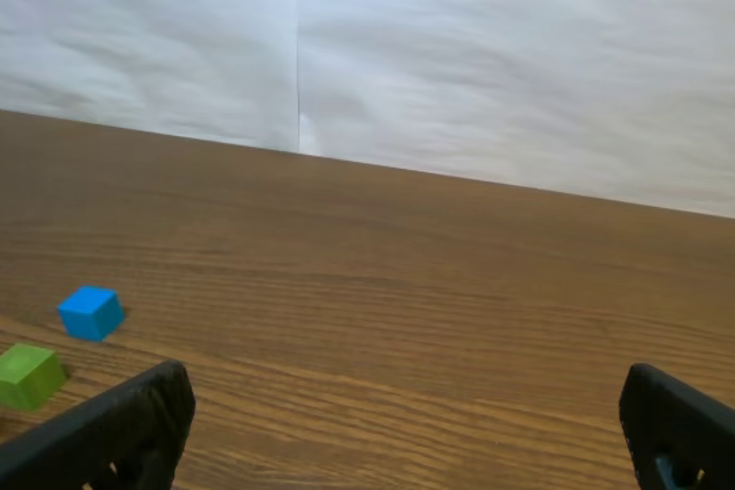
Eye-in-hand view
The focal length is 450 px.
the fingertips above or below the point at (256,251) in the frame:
below
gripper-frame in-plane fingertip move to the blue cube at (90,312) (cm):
22.4 left, 11.2 down
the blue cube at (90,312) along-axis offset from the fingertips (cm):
17.4
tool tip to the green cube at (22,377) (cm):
27.7
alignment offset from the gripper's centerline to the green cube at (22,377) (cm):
22.5 left, 11.4 down
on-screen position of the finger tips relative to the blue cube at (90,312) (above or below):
below
